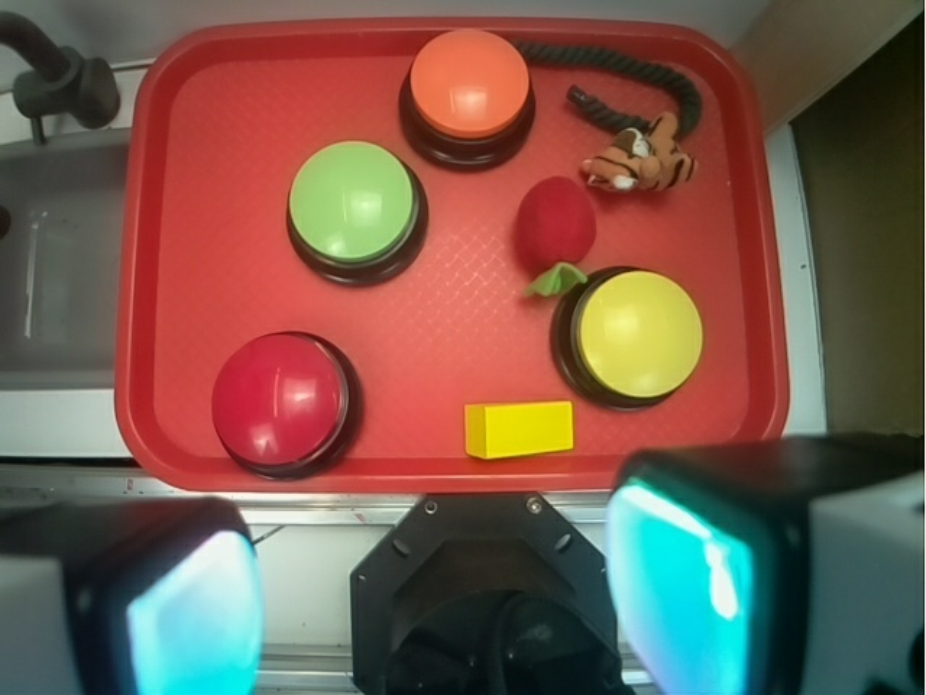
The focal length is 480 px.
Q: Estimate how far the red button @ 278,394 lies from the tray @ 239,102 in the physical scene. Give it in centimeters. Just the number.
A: 20.4
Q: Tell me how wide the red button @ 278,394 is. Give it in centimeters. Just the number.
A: 7.2
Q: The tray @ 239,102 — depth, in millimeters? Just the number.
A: 308
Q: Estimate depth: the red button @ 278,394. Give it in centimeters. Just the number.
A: 24.9
